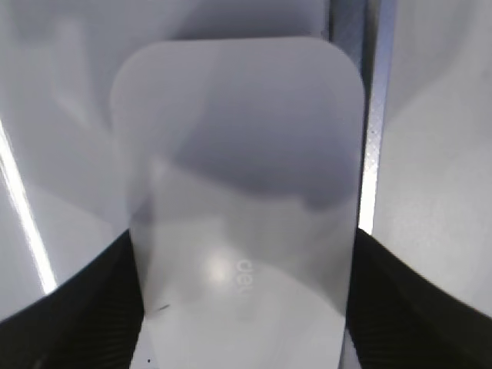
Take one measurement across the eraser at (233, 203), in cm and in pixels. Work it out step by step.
Actual span: about 6.1 cm
Endpoints: (128, 203), (356, 203)
Span in pixels = 356 - 128 = 228 px
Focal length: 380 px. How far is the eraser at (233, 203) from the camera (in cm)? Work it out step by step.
Distance from the camera = focal length * actual span / span in pixels = 380 * 6.1 / 228 = 10.2 cm
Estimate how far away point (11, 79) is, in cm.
11.5
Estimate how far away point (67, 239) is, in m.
0.14
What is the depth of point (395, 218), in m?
0.15
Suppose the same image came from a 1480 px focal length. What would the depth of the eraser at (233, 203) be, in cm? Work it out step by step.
Distance from the camera = focal length * actual span / span in pixels = 1480 * 6.1 / 228 = 39.6 cm
